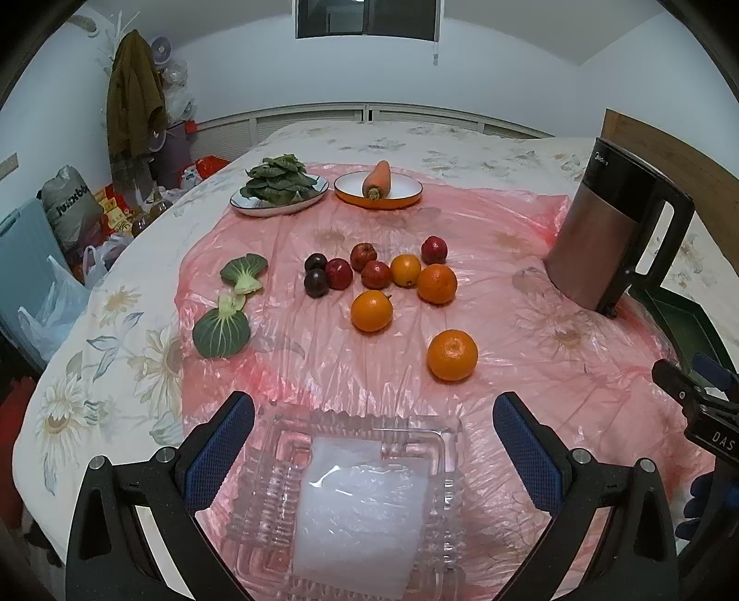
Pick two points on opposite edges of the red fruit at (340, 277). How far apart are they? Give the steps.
Physical size ≈ 3.6 cm
Edges: (335, 258), (343, 289)
Size in pixels = √((343 − 335)² + (289 − 258)²) = 32 px
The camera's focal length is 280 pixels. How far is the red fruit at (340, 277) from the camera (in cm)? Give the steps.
Depth = focal length × physical size ÷ size in pixels = 280 × 3.6 ÷ 32 = 31.5 cm
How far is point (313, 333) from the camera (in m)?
0.267
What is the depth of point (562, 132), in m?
1.468
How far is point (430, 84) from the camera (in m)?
1.415
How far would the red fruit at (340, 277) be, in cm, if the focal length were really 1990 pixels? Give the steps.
Depth = focal length × physical size ÷ size in pixels = 1990 × 3.6 ÷ 32 = 223.9 cm
